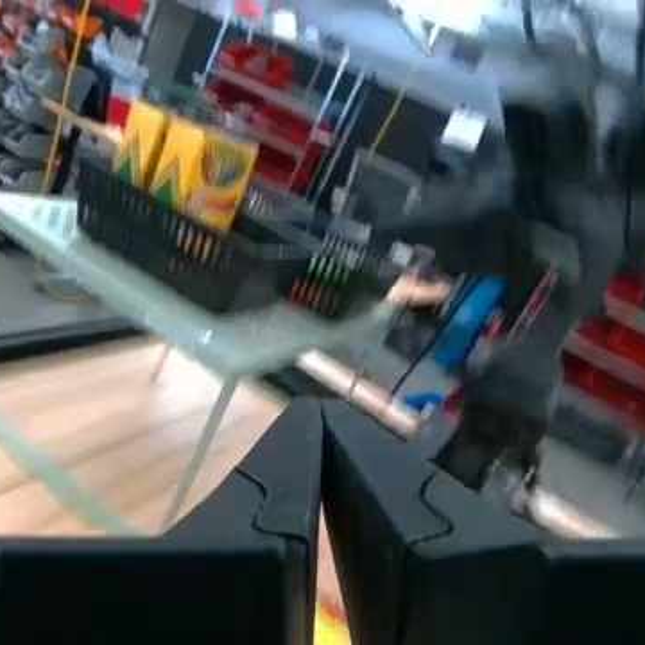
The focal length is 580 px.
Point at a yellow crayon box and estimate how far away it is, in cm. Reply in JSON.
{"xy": [146, 128], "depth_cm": 37.6}
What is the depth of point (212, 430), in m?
0.34
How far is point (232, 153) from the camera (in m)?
0.40
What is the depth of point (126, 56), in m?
2.70
